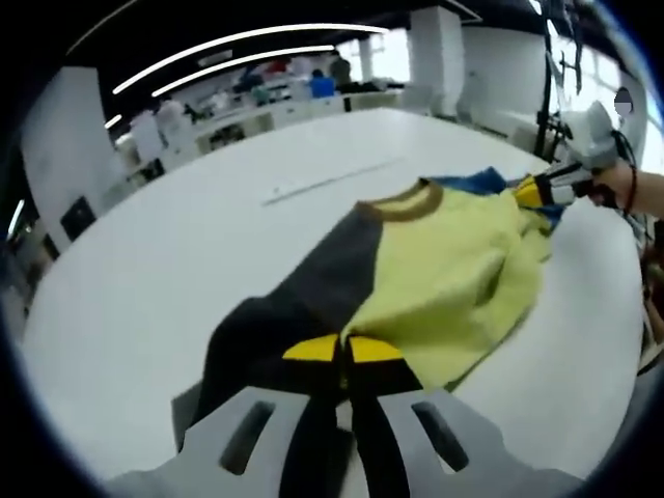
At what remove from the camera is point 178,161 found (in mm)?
1523

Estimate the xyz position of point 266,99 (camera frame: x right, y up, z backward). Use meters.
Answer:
(-1.771, 3.448, -4.235)

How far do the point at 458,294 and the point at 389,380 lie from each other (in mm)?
83

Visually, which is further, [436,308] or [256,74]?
[256,74]

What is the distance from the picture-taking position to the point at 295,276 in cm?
20.6

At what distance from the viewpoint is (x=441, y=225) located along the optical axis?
0.23 m

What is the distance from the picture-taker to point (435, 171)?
355 mm

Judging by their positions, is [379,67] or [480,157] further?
[379,67]

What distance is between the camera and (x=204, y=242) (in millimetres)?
270

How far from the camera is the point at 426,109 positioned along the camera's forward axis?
80.61 inches

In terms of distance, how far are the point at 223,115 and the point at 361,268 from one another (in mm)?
5278

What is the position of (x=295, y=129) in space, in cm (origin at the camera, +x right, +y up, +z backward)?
(-16.8, 42.6, -73.2)

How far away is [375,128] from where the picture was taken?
24.62 inches

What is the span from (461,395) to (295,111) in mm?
2327

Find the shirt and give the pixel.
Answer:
(436,270)

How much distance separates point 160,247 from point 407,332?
37.9cm

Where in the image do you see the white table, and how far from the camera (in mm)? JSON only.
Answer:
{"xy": [156, 280], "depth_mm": 221}

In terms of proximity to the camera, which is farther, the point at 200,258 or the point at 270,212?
the point at 270,212

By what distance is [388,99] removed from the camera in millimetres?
2377
